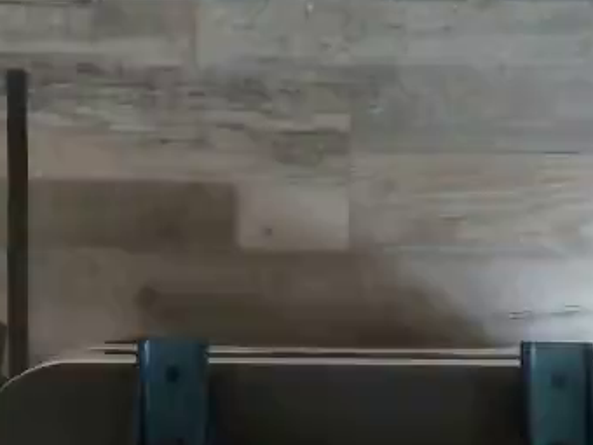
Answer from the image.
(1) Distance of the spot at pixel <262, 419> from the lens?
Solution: 66.2 cm
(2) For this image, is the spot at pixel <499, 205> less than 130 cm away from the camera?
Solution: yep
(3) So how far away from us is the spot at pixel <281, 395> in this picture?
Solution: 66.3 cm
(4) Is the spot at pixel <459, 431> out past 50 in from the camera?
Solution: nope
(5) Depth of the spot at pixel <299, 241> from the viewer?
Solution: 99.1 cm
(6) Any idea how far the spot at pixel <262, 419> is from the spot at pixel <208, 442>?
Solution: 3.6 cm
